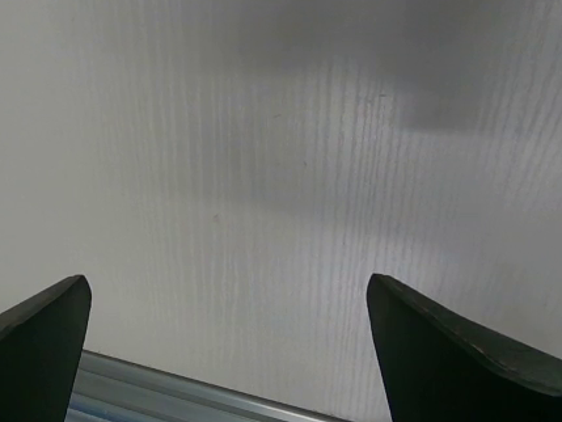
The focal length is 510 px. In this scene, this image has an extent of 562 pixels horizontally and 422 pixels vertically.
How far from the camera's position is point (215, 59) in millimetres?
200

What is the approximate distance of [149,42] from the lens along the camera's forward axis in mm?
203

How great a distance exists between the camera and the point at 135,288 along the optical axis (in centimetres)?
27.9

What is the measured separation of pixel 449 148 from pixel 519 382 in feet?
0.42

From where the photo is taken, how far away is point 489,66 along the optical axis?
0.18 metres

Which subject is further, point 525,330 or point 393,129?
point 525,330

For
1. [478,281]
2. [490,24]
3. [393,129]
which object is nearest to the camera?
[490,24]

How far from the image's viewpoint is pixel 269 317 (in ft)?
0.86

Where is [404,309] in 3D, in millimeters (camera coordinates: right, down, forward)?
(29, 23, 123)

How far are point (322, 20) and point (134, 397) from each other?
0.27 metres

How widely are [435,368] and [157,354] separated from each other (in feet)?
0.77

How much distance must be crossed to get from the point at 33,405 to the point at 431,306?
9.1 cm

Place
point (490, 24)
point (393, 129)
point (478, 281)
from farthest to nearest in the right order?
point (478, 281) → point (393, 129) → point (490, 24)

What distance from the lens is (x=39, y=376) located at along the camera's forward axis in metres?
0.11

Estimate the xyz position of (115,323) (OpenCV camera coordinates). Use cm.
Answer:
(-10.0, 6.8, 30.0)

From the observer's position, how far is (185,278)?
265 mm

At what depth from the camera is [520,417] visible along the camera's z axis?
75 mm

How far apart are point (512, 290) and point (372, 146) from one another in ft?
0.28

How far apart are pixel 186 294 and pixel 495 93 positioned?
0.17 m

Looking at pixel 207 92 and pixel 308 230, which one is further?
pixel 308 230

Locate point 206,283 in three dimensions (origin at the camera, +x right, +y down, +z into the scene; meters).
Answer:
(-0.039, 0.038, 0.263)

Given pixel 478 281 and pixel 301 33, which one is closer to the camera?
pixel 301 33

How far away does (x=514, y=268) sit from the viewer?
0.21 m
